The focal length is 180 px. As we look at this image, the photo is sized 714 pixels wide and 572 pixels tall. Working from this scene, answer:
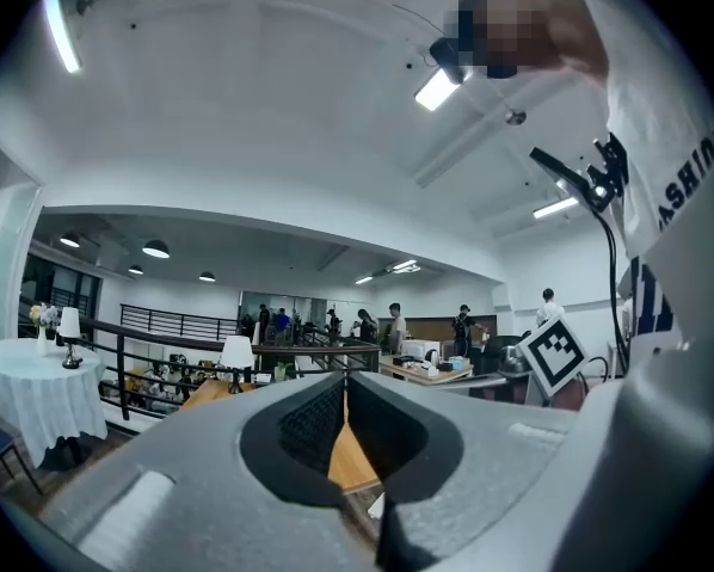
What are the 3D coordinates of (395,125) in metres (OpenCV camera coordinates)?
(0.540, -2.149, 1.930)

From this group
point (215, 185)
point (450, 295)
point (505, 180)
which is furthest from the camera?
point (450, 295)

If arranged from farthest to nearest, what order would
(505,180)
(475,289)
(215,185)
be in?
(475,289), (505,180), (215,185)

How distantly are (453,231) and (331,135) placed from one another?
8.251 feet

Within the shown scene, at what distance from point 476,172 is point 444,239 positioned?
129.3 cm

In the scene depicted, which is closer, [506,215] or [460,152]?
[460,152]

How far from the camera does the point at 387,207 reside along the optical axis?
2.334 meters

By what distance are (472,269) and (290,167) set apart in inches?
129.56

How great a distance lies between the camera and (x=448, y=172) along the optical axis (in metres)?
2.498

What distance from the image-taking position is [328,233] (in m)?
1.852

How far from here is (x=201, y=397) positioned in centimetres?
73.6

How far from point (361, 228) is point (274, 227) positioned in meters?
0.969

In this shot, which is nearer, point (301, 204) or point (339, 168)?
point (301, 204)

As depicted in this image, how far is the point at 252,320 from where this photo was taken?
18.144ft

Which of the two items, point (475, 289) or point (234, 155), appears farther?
point (475, 289)

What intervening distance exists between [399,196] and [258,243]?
14.187 feet

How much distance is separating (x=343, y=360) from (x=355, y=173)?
9.705 feet

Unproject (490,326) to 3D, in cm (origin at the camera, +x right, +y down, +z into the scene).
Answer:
(343.3, 104.6, 402.7)

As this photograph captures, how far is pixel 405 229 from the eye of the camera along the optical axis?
2389 millimetres

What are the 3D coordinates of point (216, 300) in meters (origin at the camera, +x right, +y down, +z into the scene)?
(-4.626, 0.482, 5.029)

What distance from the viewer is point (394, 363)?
215.0 centimetres

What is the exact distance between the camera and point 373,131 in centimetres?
204.1

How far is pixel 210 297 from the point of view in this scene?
4.937 metres
